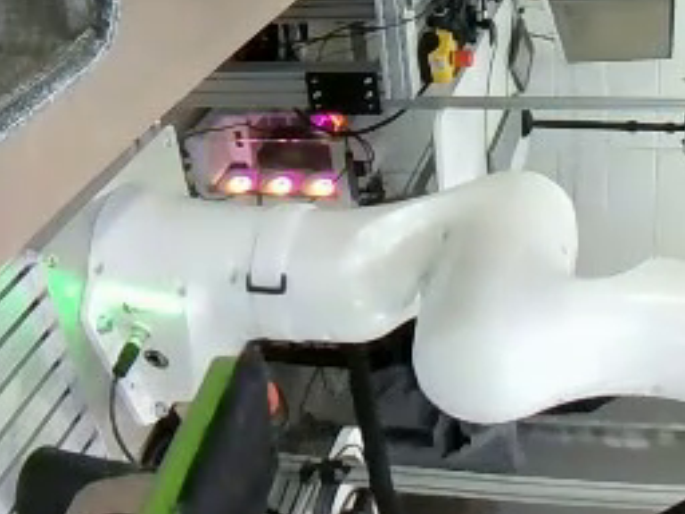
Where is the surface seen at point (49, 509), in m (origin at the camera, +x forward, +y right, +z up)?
(0.715, -0.228, -0.197)

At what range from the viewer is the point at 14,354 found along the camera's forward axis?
71.8 centimetres

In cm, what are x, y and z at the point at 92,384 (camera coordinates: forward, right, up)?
(79.9, -21.1, -10.9)

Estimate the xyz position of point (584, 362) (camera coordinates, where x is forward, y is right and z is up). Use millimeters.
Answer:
(691, 174, -79)

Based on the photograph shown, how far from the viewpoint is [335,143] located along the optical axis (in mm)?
1765

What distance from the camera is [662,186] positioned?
3243mm

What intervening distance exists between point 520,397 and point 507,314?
0.216 ft

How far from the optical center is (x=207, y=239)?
2.508 feet

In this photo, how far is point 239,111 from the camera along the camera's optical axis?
1.824 metres

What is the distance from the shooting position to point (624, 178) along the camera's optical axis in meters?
3.268

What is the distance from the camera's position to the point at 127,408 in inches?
32.52

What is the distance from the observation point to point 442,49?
5.611 feet

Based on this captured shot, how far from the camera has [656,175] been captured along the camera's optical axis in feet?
10.587
